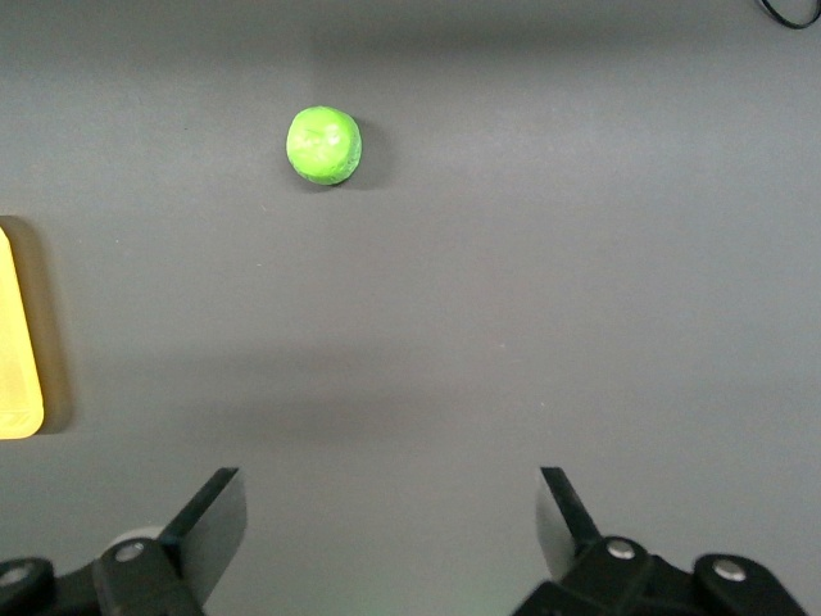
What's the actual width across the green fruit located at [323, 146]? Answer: I'd put it at 7.3 centimetres.
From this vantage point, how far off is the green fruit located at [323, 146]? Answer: Close to 46.7 centimetres.
